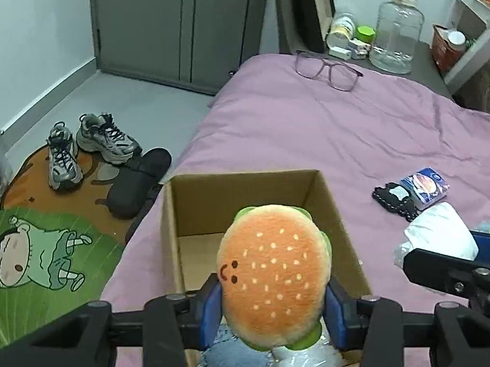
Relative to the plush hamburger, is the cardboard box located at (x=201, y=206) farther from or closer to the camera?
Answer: Farther.
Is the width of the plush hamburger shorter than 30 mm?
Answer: Nope.
